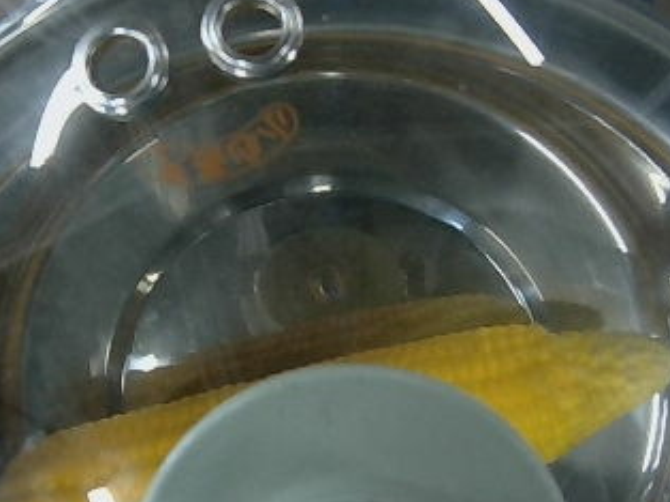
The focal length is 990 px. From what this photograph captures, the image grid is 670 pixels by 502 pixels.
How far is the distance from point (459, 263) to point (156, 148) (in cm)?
9.1

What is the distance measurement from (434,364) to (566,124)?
0.067 metres

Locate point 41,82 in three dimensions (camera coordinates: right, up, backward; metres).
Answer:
(-0.059, 0.034, -0.195)

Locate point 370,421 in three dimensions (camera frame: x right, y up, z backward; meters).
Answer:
(0.005, -0.025, -0.145)

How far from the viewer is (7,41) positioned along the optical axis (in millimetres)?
184

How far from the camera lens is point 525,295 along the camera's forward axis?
276 mm

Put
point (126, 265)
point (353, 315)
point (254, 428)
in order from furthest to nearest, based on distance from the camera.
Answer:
point (353, 315) → point (126, 265) → point (254, 428)

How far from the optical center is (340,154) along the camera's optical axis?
0.859 feet

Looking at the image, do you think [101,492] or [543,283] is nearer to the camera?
[101,492]

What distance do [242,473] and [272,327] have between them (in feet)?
0.459

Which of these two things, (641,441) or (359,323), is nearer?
(641,441)

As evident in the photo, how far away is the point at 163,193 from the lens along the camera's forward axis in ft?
0.844

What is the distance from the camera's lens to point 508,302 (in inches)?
10.97

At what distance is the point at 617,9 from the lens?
189mm

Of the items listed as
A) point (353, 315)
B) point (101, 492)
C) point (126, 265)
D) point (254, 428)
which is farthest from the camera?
point (353, 315)

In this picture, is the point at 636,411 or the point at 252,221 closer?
the point at 636,411

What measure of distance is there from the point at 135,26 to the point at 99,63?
11mm

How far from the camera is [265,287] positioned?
0.281 m

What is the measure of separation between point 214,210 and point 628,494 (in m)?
0.131

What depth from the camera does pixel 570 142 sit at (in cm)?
23.4

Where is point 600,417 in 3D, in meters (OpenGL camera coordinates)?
(0.066, -0.041, -0.248)

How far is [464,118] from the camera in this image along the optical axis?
24.5cm

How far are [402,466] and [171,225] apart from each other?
0.456ft
